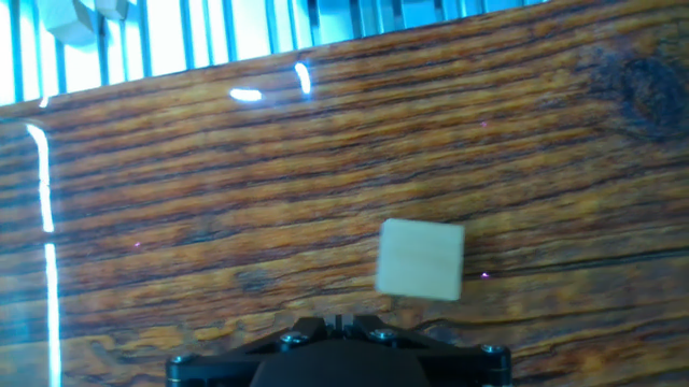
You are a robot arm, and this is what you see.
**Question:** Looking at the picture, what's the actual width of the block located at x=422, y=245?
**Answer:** 6.5 cm

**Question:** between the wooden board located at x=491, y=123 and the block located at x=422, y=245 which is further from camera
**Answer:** The wooden board

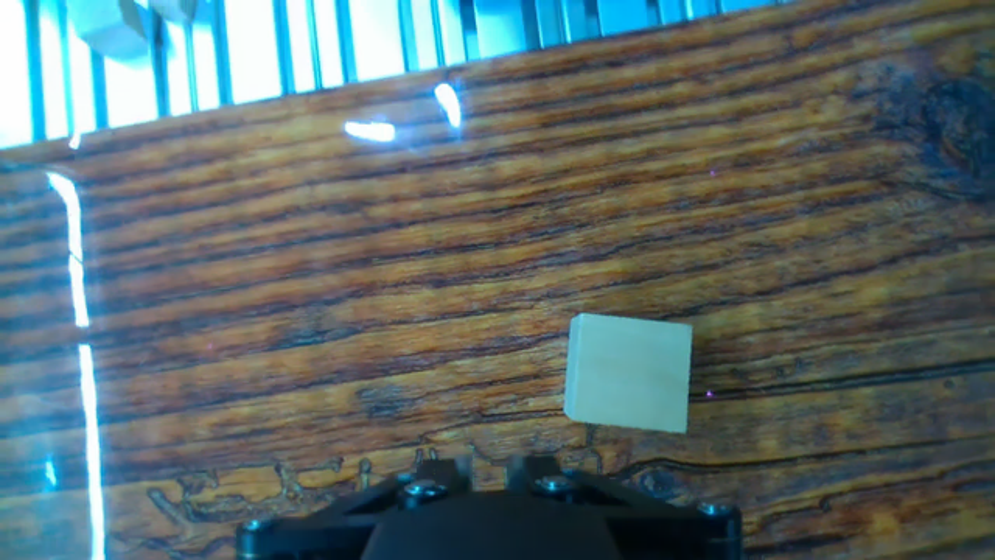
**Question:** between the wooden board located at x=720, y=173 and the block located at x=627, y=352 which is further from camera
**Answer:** The wooden board

